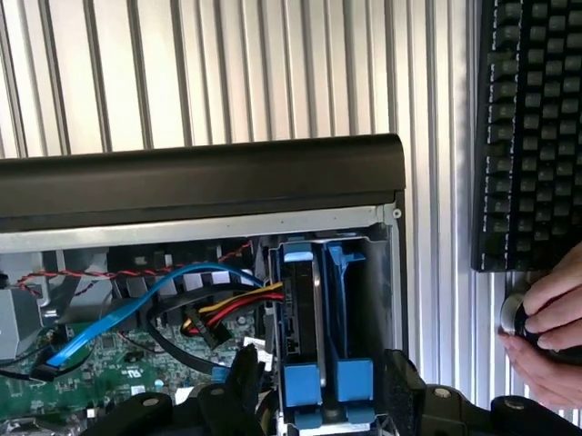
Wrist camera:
What's the distance to the disk at (300, 319) from the camera position (inches)? Reply in plain English. Answer: It's 8.4 inches away.
Range to the spot at pixel (45, 296) (inches)? Reply in plain English. Answer: Close to 7.6 inches.
Give the 3D distance separating the disk at (300, 319) and the spot at pixel (516, 131). In inches, please. Reply in plain English. Answer: My estimate is 10.8 inches.
